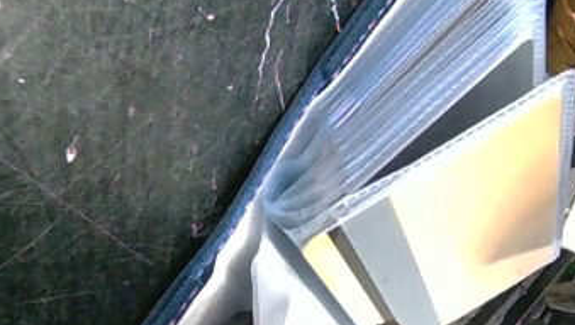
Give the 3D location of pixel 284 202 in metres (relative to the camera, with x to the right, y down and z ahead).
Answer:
(0.000, 0.007, 0.129)

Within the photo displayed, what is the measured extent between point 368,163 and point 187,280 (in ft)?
0.123

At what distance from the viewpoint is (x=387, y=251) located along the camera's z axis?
141 millimetres

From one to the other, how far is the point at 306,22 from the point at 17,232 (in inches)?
2.37

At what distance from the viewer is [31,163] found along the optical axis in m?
0.092

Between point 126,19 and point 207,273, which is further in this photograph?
point 207,273

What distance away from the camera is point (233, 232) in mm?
128

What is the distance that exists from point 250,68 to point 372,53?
0.027 m

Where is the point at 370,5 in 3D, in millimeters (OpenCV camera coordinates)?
(16, -29, 140)

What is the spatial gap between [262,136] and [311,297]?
3.2 cm

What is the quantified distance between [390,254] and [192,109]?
0.052 m

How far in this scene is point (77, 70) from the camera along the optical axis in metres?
0.092

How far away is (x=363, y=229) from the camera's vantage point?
132 millimetres

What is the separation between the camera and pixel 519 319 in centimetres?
42.2

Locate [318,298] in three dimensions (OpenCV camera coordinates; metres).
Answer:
(0.006, 0.026, 0.140)

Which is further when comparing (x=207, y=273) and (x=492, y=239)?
(x=492, y=239)

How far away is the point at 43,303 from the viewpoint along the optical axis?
10.3 cm

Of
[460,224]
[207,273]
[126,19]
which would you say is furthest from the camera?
[460,224]

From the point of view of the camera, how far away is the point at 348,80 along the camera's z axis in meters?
0.135

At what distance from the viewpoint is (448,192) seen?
13.8 centimetres

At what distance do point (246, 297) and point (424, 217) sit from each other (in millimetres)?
37

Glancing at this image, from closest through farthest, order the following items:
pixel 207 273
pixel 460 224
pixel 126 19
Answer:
pixel 126 19 < pixel 207 273 < pixel 460 224
